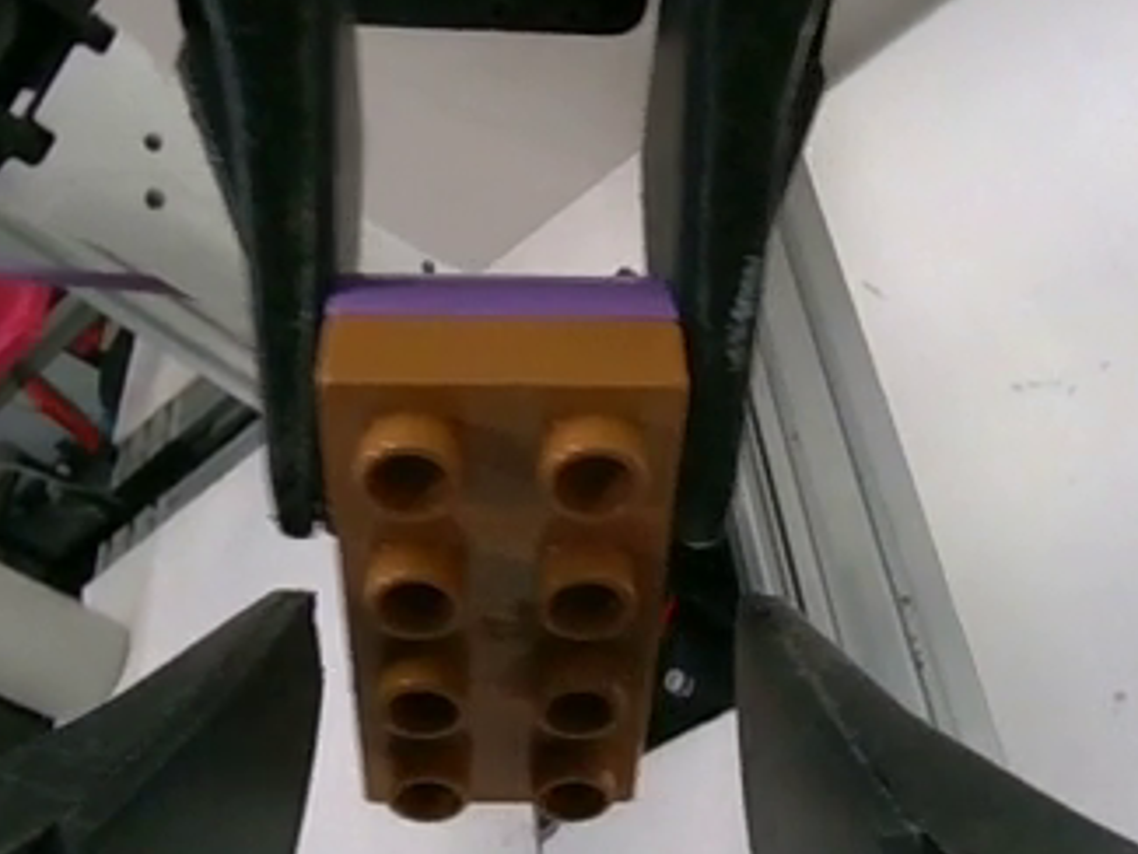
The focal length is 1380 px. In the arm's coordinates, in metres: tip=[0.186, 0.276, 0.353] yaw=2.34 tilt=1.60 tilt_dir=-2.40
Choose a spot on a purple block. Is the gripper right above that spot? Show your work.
Purple block: pixel (418, 295)
Going straight down, the gripper lands at: (522, 621)
Error right in the image: about 0.018 m, after correcting for the viewing angle (in raw pixels, the point is left of the landing spot)
Error up in the image: about 0.007 m
Image right, in the arm's axes = (cos(yaw), sin(yaw)) = (cos(2.34), sin(2.34)) = (-0.696, 0.718)
Image up, in the arm's axes = (-sin(yaw), cos(yaw)) = (-0.718, -0.696)
Move = error right * image right + error up * image up = 0.018 * (-0.696, 0.718) + 0.007 * (-0.718, -0.696) = (-0.018, 0.008) m
Target = tip + move = (0.186, 0.276) + (-0.018, 0.008) = (0.168, 0.284) m
Distance to move = sqrt((-0.018)^2 + 0.008^2) = 0.01970 m
Lined up (within 0.02 m)? 0.01970 < 0.02, so yes
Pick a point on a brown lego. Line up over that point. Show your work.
Brown lego: pixel (502, 446)
Going straight down, the gripper lands at: (522, 621)
Error right in the image: about 0.021 m
Error up in the image: about -0.005 m, after correcting for the viewing angle (in raw pixels, the point is above the landing spot)
Image right, in the arm's axes = (cos(yaw), sin(yaw)) = (cos(2.34), sin(2.34)) = (-0.696, 0.718)
Image up, in the arm's axes = (-sin(yaw), cos(yaw)) = (-0.718, -0.696)
Move = error right * image right + error up * image up = 0.021 * (-0.696, 0.718) + (-0.005) * (-0.718, -0.696) = (-0.011, 0.019) m
Target = tip + move = (0.186, 0.276) + (-0.011, 0.019) = (0.175, 0.295) m
Distance to move = sqrt((-0.011)^2 + 0.019^2) = 0.022 m
Lined up to begin with (within 0.02 m)? 0.022 >= 0.02, so no
